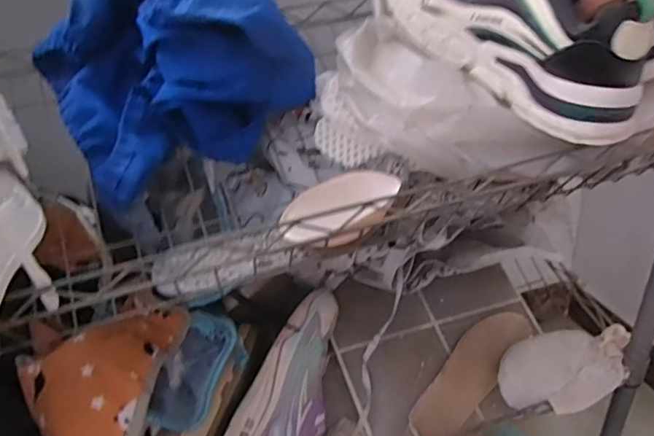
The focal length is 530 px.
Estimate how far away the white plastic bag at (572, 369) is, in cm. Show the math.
Edges: (498, 381), (626, 367)
Actual span ≈ 16.6 cm
Span in the image = sqrt((626 - 498)^2 + (381 - 367)^2) = 129 px
Distance = focal length * actual span / span in the image = 530 * 16.6 / 129 = 68.2 cm
